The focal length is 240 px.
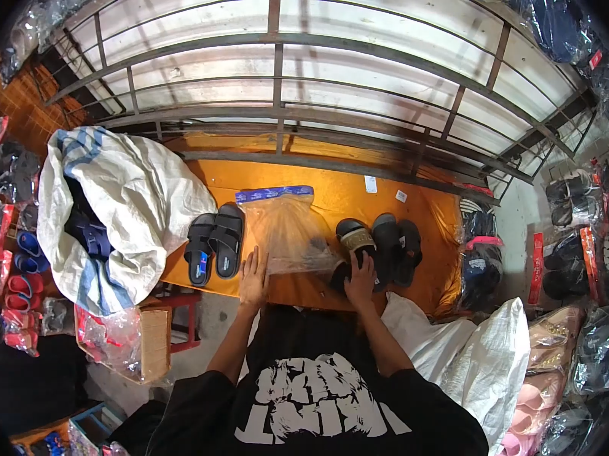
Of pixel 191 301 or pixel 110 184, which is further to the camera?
pixel 191 301

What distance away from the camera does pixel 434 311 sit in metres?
0.744

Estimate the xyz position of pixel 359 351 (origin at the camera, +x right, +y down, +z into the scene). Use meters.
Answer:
(0.130, 0.286, 0.482)

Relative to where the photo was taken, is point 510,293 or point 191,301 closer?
point 510,293

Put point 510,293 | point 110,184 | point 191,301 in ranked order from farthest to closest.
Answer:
1. point 191,301
2. point 510,293
3. point 110,184

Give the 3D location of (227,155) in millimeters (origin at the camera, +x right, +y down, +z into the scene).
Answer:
(-287, -271, 809)

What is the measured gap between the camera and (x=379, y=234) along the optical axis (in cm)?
82.6

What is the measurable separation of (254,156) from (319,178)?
0.267m

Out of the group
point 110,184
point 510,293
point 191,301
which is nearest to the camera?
point 110,184

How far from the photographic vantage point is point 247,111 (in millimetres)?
583

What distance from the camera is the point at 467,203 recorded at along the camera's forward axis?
825 mm

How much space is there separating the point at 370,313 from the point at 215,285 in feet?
1.741

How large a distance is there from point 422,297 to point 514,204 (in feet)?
2.243

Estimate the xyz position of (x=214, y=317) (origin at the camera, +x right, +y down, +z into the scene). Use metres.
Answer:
(-0.596, 0.595, 1.393)

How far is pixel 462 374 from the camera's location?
0.392m

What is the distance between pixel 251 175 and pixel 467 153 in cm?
79.2

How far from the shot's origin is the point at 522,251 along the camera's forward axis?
2.363 ft

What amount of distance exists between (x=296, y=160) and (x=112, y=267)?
0.722 meters

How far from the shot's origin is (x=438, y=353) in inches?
20.83

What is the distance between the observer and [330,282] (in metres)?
0.764

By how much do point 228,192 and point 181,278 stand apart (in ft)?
1.227

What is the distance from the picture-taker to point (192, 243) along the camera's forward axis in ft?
2.566

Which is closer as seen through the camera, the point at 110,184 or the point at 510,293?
the point at 110,184
